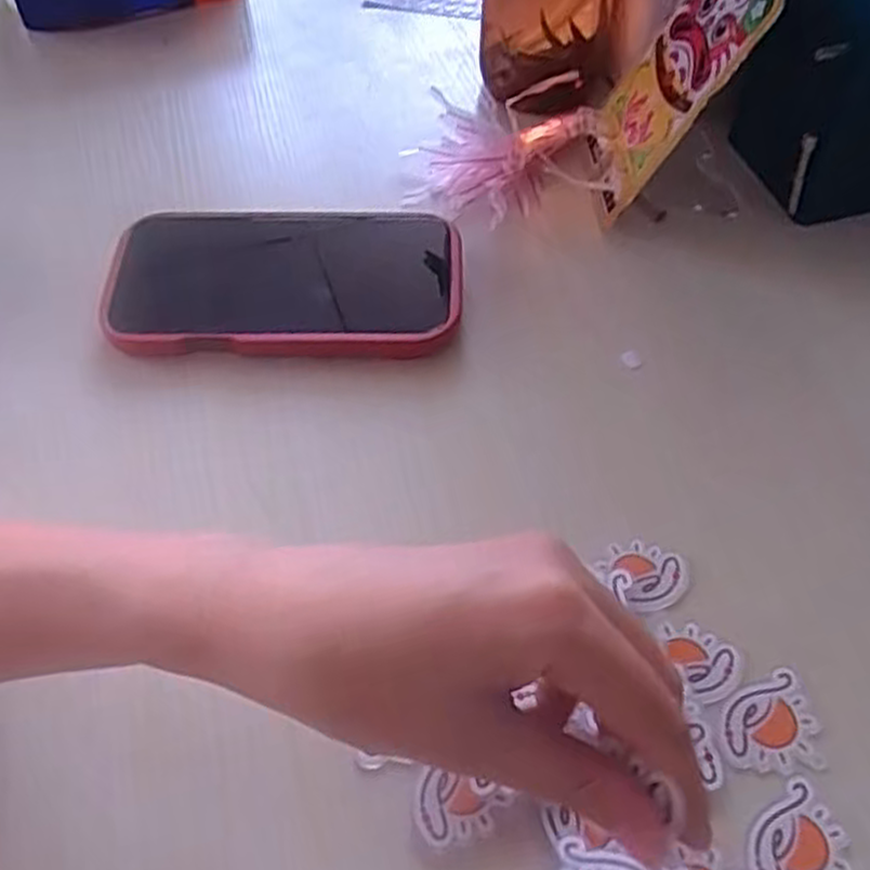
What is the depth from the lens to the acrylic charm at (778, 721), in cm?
29.1
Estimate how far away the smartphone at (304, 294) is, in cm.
40.8
